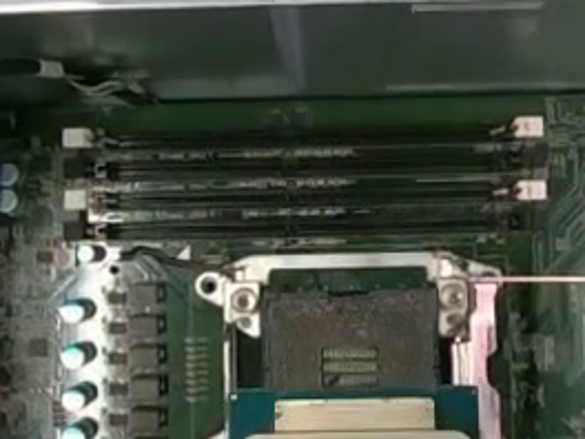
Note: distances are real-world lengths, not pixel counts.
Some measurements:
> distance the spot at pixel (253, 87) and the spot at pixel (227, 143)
2.1 cm.
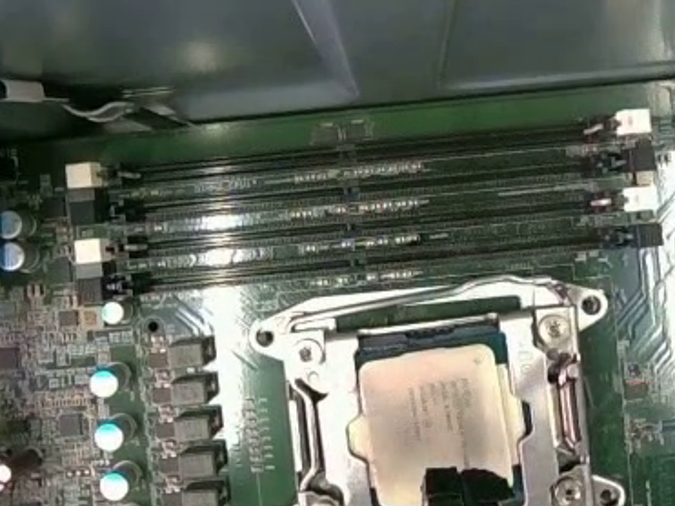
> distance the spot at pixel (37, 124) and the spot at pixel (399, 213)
10.1 cm.
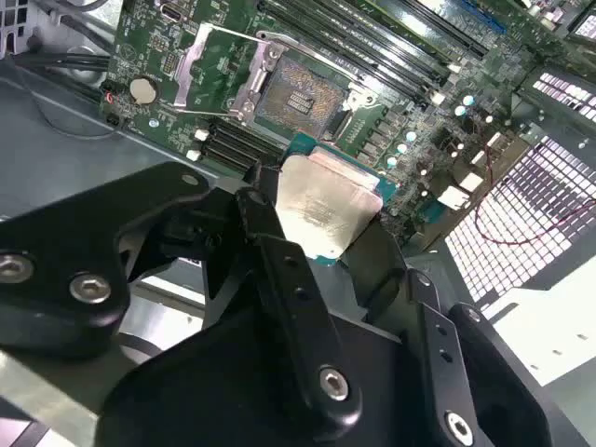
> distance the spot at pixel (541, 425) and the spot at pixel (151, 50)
30.8 cm.
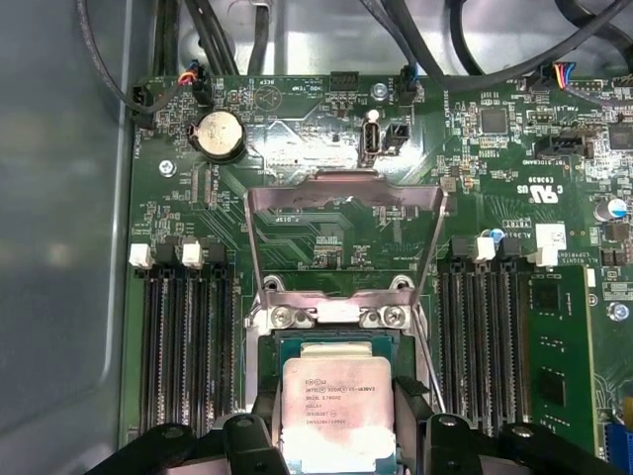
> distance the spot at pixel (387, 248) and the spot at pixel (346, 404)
6.5 cm.
